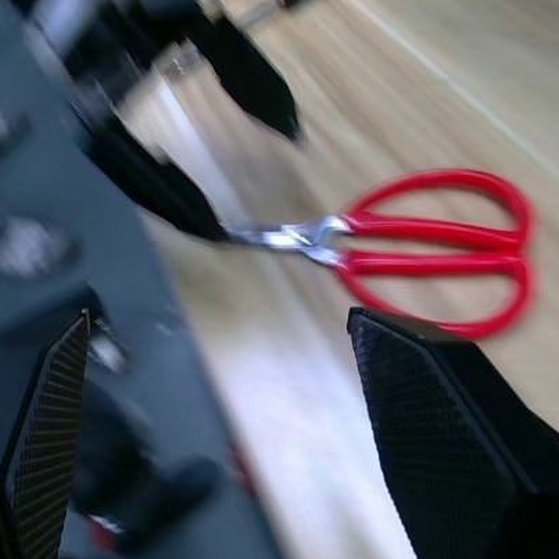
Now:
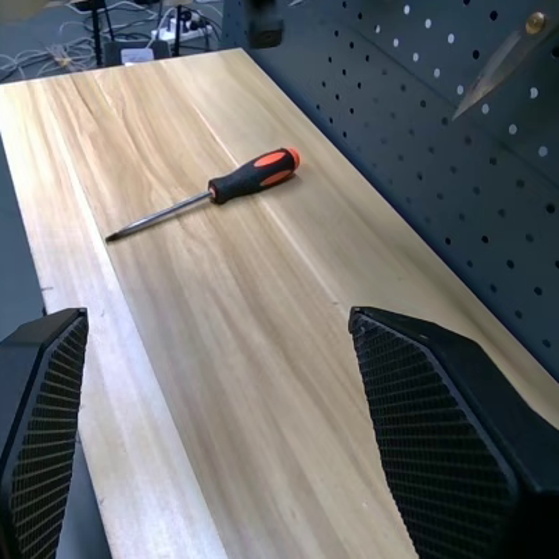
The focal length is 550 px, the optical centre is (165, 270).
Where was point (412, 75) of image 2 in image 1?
out of view
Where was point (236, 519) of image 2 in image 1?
hidden
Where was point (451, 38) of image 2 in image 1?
out of view
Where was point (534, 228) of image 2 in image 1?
out of view
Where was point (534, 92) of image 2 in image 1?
out of view
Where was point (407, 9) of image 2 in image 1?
out of view
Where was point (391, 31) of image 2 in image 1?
out of view
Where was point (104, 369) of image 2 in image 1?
hidden
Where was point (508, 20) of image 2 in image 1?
out of view
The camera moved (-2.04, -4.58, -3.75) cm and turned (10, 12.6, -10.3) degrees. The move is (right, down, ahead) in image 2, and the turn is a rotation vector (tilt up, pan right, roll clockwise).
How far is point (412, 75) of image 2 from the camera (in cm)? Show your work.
Same point in image 1: out of view, so can't triangulate
Depth by eye ≈ 40.1 cm
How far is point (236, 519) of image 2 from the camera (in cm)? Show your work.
Same point in image 1: hidden, so can't triangulate
Depth by eye ≈ 27.9 cm
